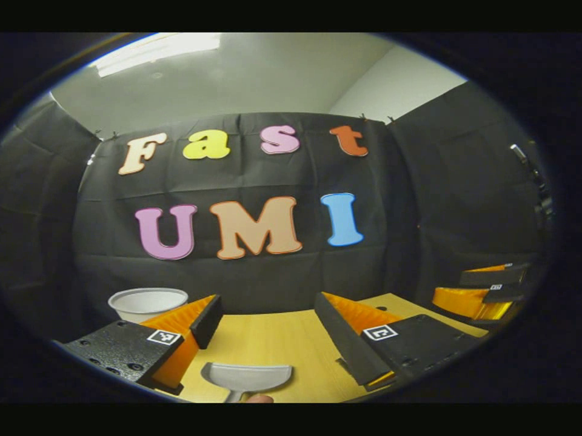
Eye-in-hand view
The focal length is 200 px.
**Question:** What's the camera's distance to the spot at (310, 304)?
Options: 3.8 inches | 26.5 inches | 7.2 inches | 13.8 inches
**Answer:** 26.5 inches

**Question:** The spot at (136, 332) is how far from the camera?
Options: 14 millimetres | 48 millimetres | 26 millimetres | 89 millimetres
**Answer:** 48 millimetres

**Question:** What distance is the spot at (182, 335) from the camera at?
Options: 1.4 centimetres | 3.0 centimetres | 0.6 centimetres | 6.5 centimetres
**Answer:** 6.5 centimetres

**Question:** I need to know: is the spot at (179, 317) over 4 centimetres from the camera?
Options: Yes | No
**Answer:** Yes

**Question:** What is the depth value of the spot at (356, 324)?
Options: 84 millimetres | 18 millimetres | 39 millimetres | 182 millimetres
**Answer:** 84 millimetres

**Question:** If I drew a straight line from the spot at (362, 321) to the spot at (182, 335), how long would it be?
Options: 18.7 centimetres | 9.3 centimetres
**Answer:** 9.3 centimetres

